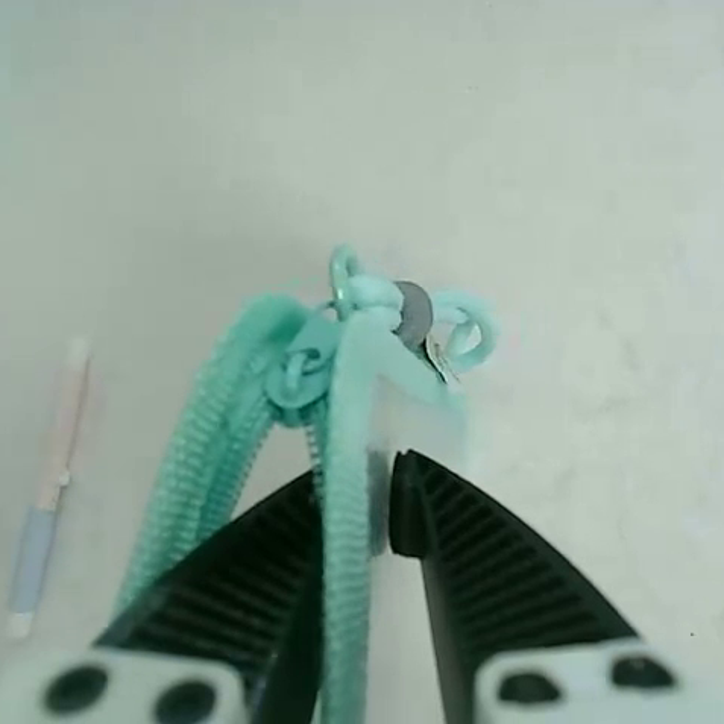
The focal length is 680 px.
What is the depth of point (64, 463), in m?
0.313
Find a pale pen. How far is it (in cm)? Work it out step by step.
Location: (46, 481)
Opposite edges: (13, 636), (86, 341)
Size in pixels = √((86 - 13)² + (636 - 341)²) = 304 px
True size ≈ 13.8 cm
Distance from the camera = focal length · true size / size in pixels = 680 · 13.8 / 304 = 30.9 cm
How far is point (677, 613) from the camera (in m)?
0.263
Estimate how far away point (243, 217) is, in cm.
30.5
